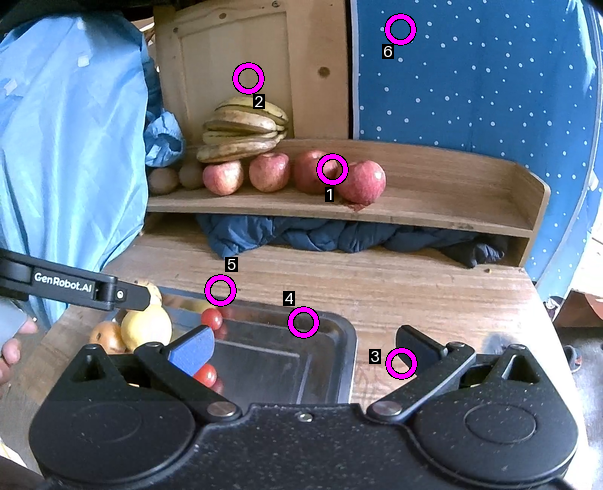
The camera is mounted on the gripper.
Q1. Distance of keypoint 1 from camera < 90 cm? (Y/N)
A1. Y

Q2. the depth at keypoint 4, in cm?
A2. 30.6 cm

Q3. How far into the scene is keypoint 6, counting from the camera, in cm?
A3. 27.8 cm

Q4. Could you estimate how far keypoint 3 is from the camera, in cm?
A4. 26.5 cm

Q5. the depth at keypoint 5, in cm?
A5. 36.8 cm

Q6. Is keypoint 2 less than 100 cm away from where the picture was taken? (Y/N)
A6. Y

